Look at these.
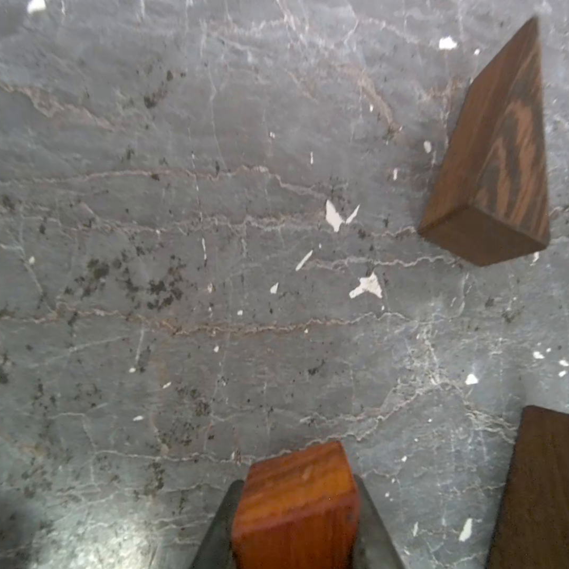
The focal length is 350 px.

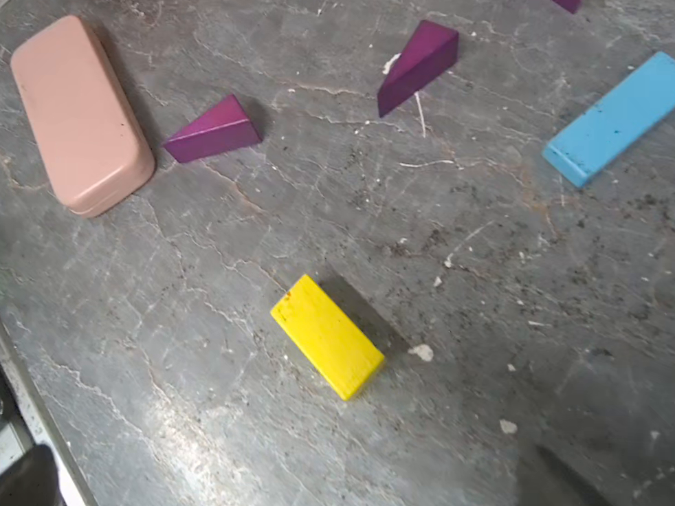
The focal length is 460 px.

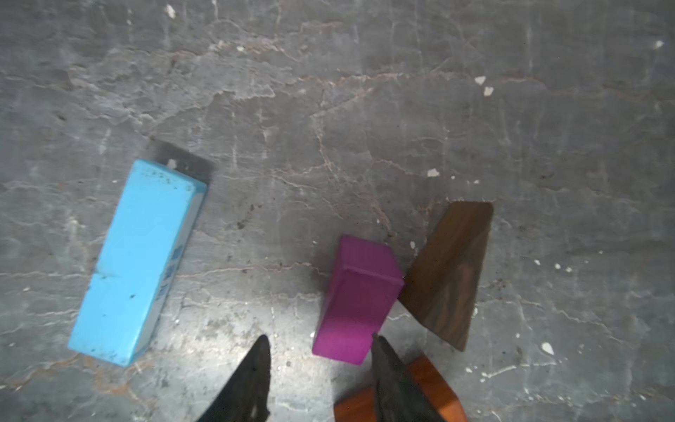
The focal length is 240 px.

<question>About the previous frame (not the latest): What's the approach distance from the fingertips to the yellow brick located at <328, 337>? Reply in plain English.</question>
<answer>For the fingertips to be even with the yellow brick located at <328, 337>, the arm must advance 12.5 centimeters.</answer>
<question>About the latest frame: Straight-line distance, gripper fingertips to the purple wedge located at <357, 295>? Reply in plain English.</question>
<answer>The Euclidean distance from the gripper fingertips to the purple wedge located at <357, 295> is 2.3 centimeters.</answer>
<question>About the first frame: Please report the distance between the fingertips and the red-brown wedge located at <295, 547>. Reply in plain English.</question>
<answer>Distance from the claw tips to the red-brown wedge located at <295, 547> is estimated at 3.0 centimeters.</answer>
